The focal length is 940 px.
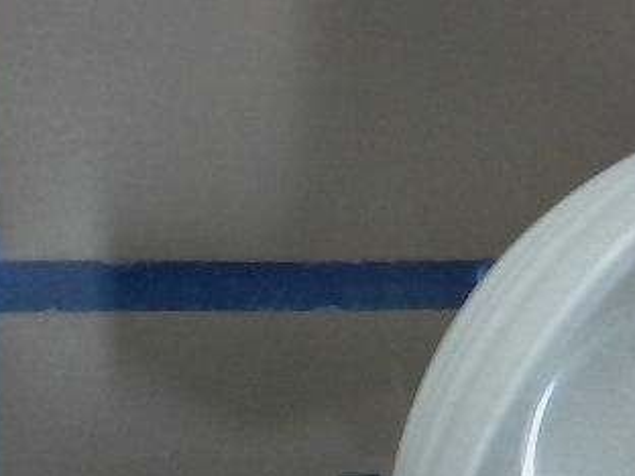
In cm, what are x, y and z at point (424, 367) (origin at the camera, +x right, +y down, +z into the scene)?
(2.2, 2.6, 19.2)

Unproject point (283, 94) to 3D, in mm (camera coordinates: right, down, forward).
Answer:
(-6, -28, 181)

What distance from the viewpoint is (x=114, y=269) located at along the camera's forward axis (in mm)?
184

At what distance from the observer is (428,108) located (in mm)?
184

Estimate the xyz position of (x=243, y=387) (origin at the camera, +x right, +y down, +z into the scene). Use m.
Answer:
(-0.015, 0.030, 0.190)

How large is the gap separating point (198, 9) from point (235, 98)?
0.71 inches

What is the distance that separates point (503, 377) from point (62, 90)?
102 mm

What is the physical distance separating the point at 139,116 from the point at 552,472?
11.1 centimetres

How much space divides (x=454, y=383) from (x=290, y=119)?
70mm

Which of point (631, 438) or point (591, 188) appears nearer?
point (591, 188)

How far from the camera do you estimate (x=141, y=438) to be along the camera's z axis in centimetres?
19.0

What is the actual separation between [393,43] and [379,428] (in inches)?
3.04

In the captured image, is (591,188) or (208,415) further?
(208,415)

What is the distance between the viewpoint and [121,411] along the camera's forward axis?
189mm

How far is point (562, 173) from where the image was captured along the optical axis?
190mm

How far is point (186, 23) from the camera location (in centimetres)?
17.7

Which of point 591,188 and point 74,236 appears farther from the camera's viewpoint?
point 74,236

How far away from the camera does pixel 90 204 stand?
0.593ft

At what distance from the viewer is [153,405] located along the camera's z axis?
0.621 ft

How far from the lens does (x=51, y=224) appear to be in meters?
0.18

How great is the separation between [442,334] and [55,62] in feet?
0.30
